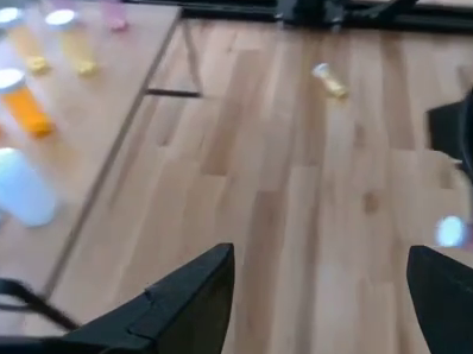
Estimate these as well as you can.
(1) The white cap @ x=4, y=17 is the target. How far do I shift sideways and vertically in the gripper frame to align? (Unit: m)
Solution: Left by 0.30 m, up by 0.09 m
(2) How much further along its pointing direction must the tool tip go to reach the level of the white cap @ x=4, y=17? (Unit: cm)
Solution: ~31 cm
